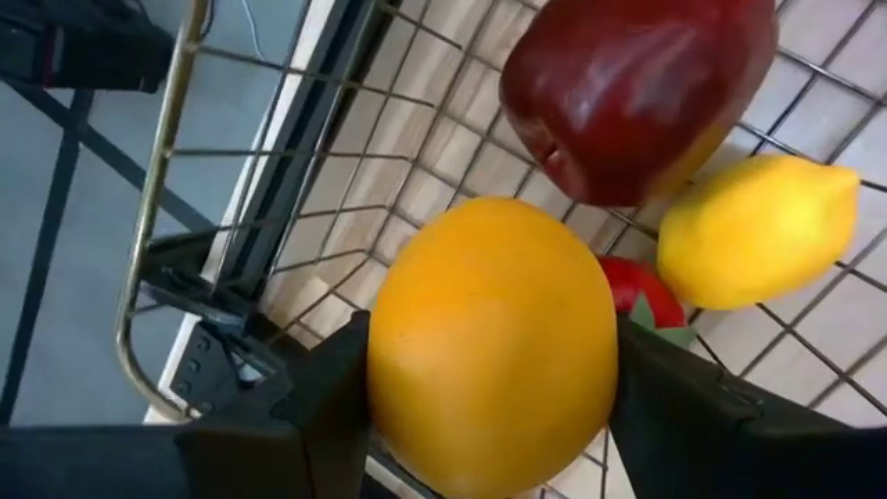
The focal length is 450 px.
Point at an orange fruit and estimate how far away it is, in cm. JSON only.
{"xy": [491, 354], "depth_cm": 7.6}
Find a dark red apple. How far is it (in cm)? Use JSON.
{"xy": [632, 74], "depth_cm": 12.8}
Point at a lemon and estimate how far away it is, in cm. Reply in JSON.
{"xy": [756, 230], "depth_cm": 15.1}
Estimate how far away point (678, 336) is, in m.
0.16
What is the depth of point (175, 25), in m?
1.14
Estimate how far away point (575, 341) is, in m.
0.08
